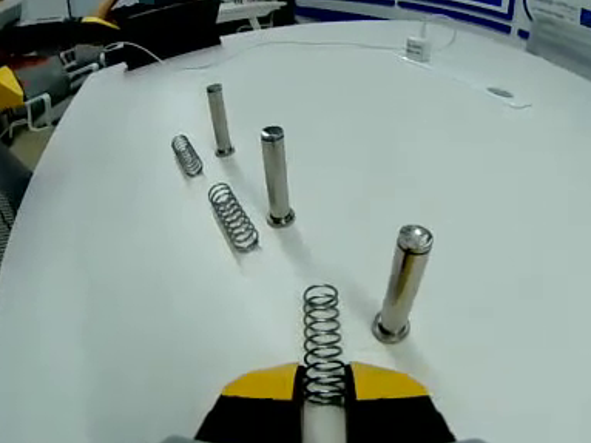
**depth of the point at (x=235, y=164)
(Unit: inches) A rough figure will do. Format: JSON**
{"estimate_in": 10}

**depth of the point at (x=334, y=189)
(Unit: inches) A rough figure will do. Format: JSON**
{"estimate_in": 8}

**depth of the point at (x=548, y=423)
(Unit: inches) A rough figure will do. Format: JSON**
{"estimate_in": 3}

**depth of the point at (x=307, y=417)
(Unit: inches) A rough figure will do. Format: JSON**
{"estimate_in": 4}

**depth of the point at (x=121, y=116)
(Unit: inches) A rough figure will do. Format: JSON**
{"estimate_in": 14}

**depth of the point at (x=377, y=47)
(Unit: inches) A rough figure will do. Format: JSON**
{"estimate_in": 22}

